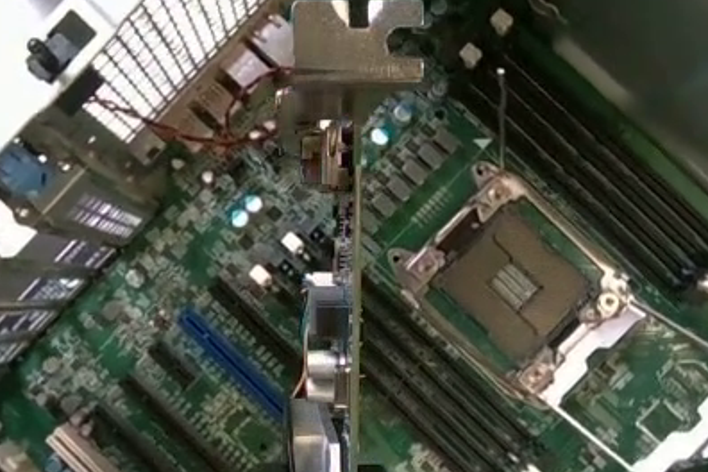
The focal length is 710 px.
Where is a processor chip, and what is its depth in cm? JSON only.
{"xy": [506, 279], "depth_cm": 32.0}
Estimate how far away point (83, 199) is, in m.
0.243
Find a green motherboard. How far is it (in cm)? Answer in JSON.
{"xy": [177, 354], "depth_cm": 33.3}
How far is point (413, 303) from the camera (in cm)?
32.3
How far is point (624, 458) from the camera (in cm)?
31.7
